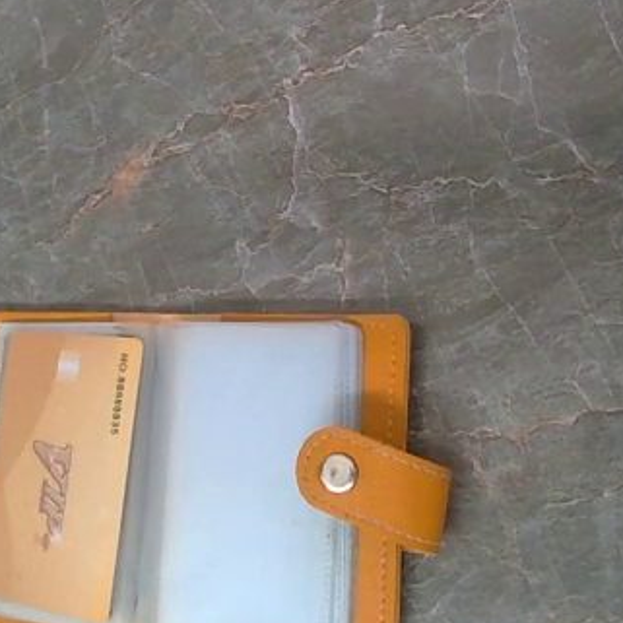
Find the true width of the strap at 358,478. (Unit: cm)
2.0 centimetres

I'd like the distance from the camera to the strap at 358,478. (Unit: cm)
18.6 centimetres

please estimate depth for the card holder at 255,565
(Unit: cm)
20.9 centimetres

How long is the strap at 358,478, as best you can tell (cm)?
3.9 centimetres

